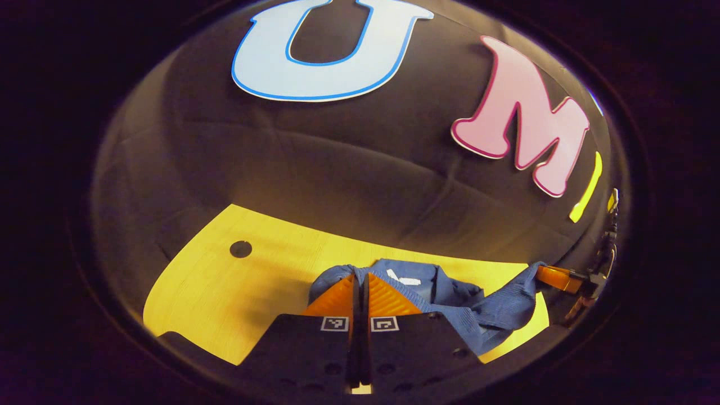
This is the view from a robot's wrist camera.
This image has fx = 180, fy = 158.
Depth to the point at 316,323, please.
0.071 m
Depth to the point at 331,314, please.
0.085 m
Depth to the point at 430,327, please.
0.062 m
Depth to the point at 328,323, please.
0.071 m
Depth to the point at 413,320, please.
0.070 m
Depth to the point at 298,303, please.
0.303 m
